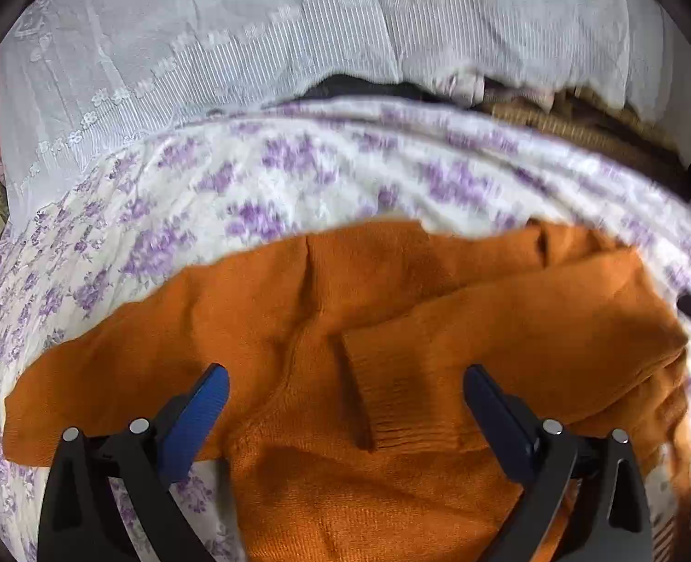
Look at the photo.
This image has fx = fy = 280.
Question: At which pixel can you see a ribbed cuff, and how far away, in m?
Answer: column 395, row 400, 0.116 meters

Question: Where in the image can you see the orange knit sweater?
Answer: column 395, row 317

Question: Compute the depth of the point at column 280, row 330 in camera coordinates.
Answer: approx. 0.148 meters

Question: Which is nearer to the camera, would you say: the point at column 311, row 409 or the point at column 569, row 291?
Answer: the point at column 311, row 409

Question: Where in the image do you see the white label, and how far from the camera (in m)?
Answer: No white label in view, so I can't say.

